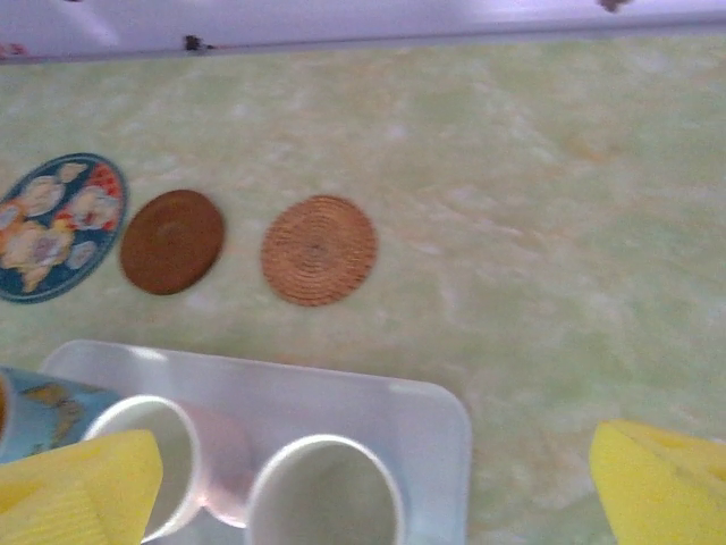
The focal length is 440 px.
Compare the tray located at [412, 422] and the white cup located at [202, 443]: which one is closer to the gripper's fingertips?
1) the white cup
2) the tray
1) the white cup
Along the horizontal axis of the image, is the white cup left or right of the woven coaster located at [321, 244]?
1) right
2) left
2) left
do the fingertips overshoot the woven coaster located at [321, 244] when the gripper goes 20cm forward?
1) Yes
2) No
2) No
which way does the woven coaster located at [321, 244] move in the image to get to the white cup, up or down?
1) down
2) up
1) down
